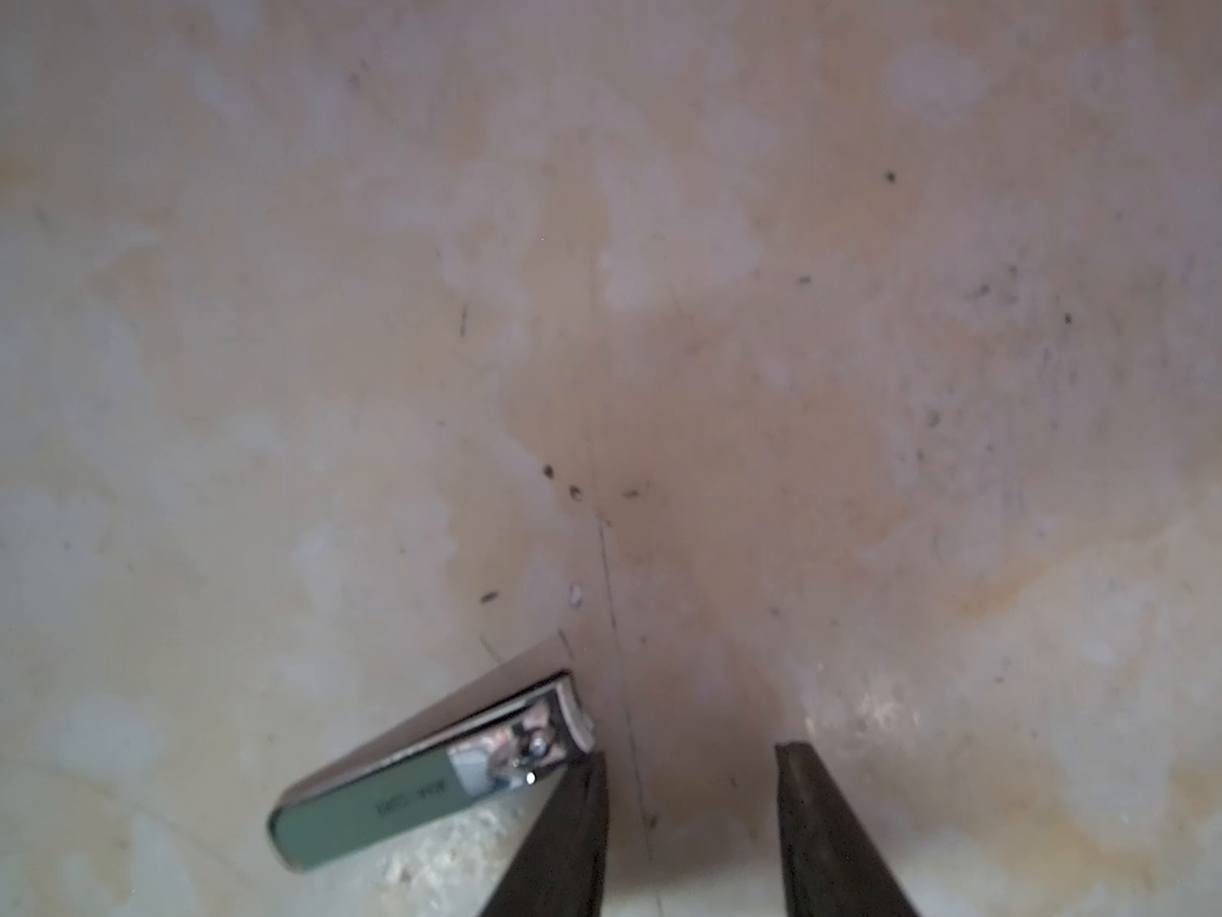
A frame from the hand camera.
Question: I'd like the real length of the small clipper, please.
Answer: I'd say 59 millimetres.

Question: Before the grasp: does the small clipper fit within a 40 millimetres grip aperture?
Answer: yes

Question: How far does the camera sit from the small clipper?
Answer: About 98 millimetres.

